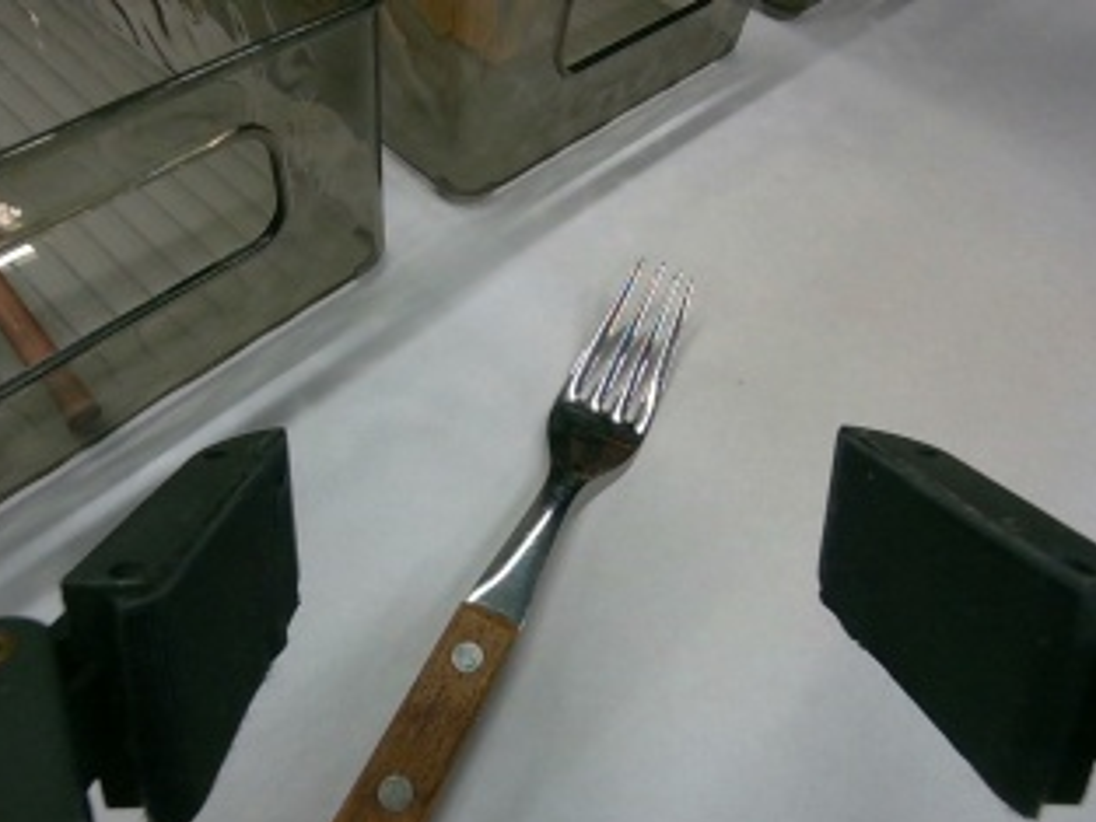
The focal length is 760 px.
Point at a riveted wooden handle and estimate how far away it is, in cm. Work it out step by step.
Pixel: (393, 792)
Edges: (395, 716), (457, 750)
Span in pixels = √((457 - 395)² + (750 - 716)²) = 71 px
Real span ≈ 1.3 cm
Distance from the camera = focal length · real span / span in pixels = 760 · 1.3 / 71 = 13.9 cm
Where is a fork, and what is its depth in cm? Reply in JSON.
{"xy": [607, 404], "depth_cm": 19.7}
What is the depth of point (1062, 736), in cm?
6.6
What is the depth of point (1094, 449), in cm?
20.3
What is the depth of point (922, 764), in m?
0.154
